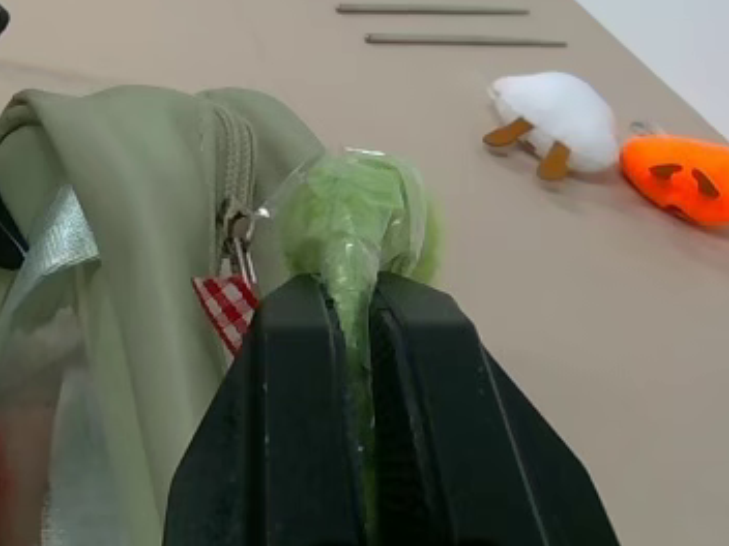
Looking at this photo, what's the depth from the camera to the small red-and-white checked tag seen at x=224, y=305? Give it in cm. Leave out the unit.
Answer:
12.0
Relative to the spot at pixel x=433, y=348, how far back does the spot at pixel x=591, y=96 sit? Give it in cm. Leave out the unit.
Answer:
45.8
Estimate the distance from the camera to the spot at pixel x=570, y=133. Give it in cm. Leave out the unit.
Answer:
50.8
